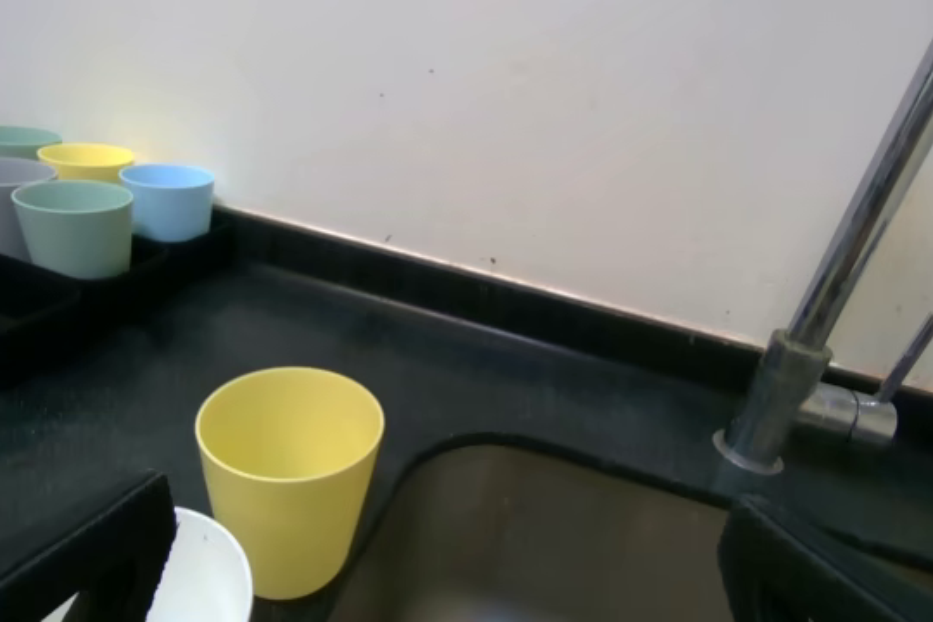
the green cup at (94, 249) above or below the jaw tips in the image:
above
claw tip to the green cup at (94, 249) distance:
16.1 inches
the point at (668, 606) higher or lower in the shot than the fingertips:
lower
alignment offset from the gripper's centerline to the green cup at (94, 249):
10.3 inches to the left / 3.0 inches down
